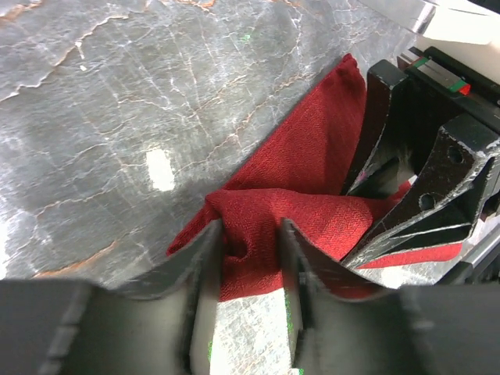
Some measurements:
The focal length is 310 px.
so is the dark red napkin @ (292, 179) left of the tool tip or what
Format: JSON
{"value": false}
What depth would a depth sensor at the camera report for the dark red napkin @ (292, 179)? (in cm) Format: JSON
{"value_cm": 20.1}
